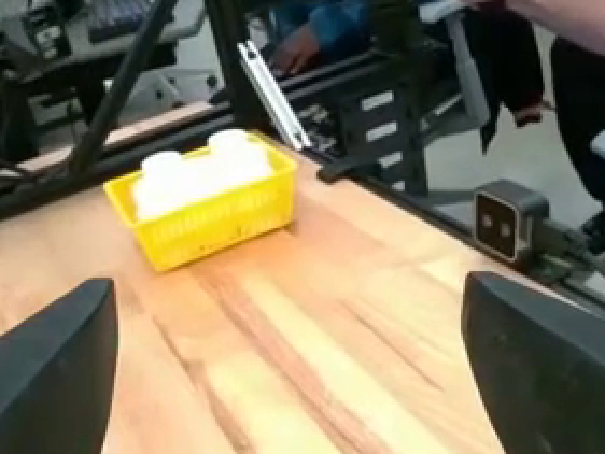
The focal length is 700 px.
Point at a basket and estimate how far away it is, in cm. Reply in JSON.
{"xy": [246, 211], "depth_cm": 59.3}
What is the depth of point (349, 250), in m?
0.547
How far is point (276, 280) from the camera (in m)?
0.532
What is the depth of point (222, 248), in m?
0.598
